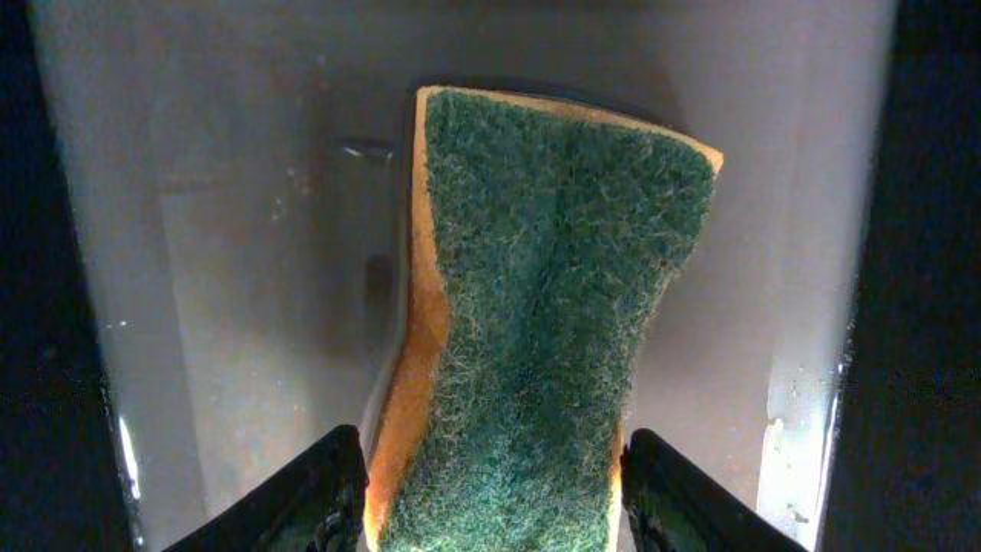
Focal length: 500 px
Operator: For the TCP to reach the green-and-orange sponge located at x=537, y=308, what translation is needed in the TCP frame (cm)? Use a full sentence.
Robot: For the tool tip to get to the green-and-orange sponge located at x=537, y=308, move it 0.9 cm to the right, 2.8 cm up and 0.6 cm forward.
